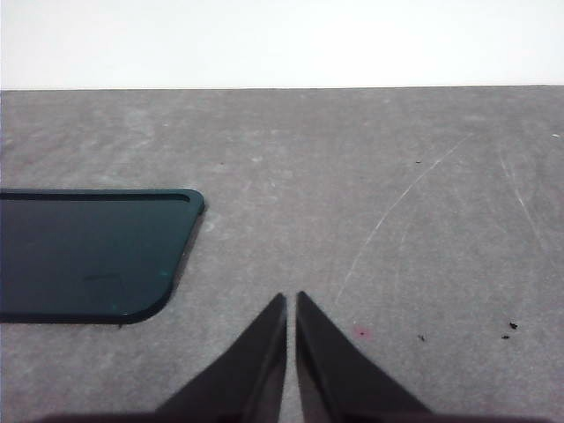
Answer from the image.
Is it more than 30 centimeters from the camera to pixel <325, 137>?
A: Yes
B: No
A
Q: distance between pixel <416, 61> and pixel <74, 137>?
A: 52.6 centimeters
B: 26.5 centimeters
A
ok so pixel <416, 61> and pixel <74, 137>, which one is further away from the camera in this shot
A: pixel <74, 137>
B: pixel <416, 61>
B
